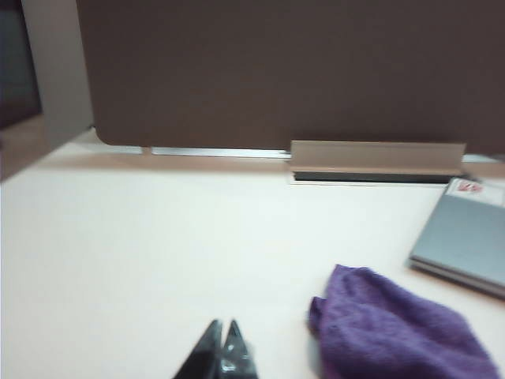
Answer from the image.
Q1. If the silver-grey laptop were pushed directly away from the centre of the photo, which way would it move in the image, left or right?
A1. right

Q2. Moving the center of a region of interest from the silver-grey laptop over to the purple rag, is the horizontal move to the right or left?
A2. left

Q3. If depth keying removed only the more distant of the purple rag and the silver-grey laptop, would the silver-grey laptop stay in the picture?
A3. no

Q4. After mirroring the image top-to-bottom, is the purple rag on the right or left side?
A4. right

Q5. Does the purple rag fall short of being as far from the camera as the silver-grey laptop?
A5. yes

